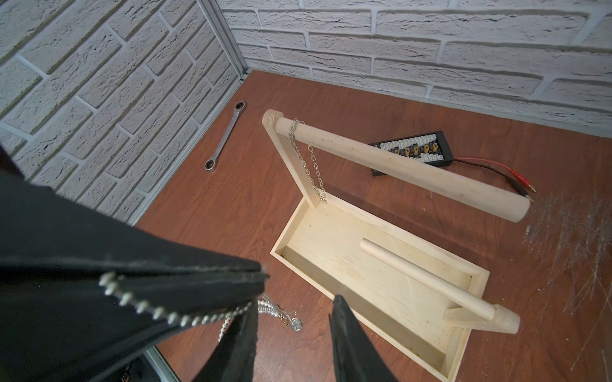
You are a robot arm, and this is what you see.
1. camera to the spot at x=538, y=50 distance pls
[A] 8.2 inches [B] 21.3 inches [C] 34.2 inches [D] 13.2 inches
[D]
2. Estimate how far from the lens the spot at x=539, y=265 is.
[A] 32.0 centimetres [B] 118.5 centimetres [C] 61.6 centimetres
[A]
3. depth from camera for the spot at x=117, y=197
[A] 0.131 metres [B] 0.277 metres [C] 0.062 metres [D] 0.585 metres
[D]
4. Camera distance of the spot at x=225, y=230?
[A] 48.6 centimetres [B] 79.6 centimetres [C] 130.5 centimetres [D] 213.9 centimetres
[A]
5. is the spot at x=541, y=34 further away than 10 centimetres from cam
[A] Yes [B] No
[A]
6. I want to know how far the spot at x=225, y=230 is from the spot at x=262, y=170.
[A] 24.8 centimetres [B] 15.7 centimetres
[B]
